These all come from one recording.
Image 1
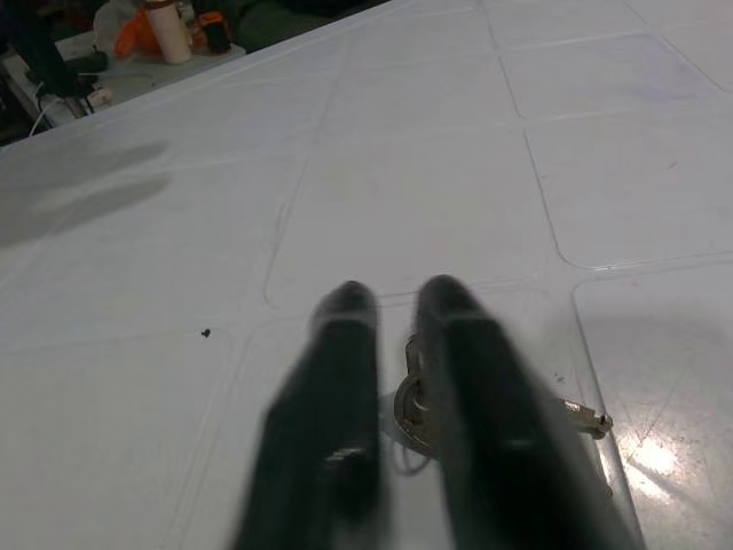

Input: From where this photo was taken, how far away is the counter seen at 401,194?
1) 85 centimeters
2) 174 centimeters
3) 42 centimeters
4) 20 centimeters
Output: 4
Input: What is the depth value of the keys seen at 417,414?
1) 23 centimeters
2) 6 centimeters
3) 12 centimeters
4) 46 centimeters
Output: 3
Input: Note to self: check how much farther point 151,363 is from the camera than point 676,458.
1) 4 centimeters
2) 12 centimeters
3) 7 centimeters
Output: 1
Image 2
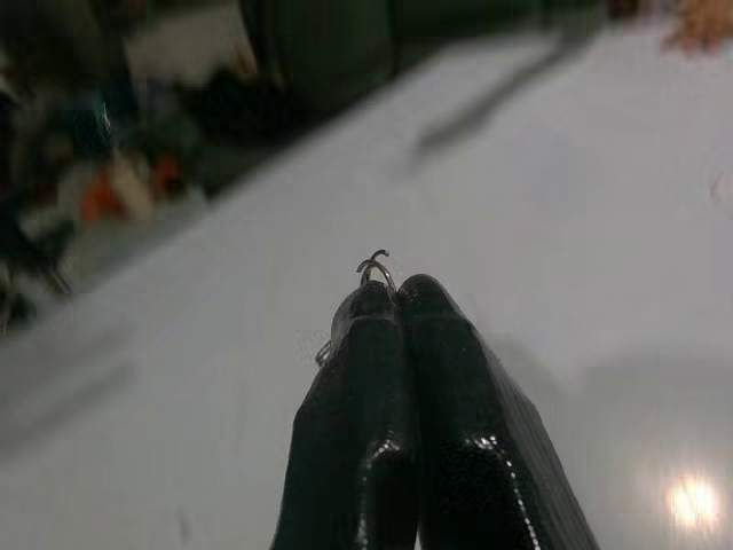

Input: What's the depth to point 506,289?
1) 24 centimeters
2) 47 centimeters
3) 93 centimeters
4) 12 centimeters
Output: 1
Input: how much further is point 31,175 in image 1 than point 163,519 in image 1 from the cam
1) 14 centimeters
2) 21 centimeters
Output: 1
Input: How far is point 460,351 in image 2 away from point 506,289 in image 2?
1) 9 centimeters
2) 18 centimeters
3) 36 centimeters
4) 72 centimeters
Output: 2
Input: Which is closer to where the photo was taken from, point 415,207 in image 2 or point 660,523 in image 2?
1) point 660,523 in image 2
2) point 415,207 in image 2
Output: 1
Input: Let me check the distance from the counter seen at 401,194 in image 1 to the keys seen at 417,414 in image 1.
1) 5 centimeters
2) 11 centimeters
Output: 2
